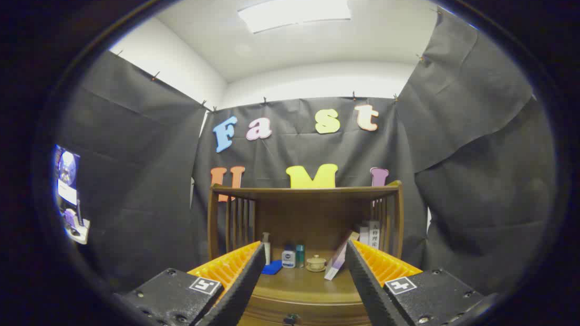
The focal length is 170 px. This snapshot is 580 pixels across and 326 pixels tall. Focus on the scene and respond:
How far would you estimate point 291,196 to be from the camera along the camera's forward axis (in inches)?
20.73

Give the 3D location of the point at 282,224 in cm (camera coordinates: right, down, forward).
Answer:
(-3.8, 32.2, 73.1)

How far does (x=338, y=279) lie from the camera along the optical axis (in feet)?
1.532

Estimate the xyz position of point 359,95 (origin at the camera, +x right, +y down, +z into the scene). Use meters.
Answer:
(0.642, -0.769, 1.414)

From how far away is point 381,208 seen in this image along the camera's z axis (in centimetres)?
49.2

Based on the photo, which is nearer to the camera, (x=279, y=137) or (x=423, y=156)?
(x=423, y=156)

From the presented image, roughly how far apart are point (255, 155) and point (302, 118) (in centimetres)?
51.8

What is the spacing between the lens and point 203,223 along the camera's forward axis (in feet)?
3.662

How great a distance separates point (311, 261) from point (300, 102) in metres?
1.428

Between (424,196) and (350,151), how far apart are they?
0.626 metres

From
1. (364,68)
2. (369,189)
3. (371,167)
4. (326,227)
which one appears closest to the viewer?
(369,189)

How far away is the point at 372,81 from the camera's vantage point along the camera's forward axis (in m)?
1.744

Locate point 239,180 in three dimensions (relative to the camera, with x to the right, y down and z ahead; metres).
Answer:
(-0.376, 0.140, 1.203)

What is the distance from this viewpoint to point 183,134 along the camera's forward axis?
4.073 feet

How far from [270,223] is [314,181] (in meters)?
0.468

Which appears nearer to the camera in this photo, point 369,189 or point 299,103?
point 369,189

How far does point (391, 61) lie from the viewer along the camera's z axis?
183.1 cm

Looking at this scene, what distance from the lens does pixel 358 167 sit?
106.9 centimetres

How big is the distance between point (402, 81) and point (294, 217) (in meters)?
2.327

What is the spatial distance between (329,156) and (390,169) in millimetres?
441

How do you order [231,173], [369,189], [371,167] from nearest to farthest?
1. [369,189]
2. [371,167]
3. [231,173]

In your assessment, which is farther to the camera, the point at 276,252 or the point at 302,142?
the point at 302,142

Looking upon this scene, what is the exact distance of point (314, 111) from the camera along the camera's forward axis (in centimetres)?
137.8
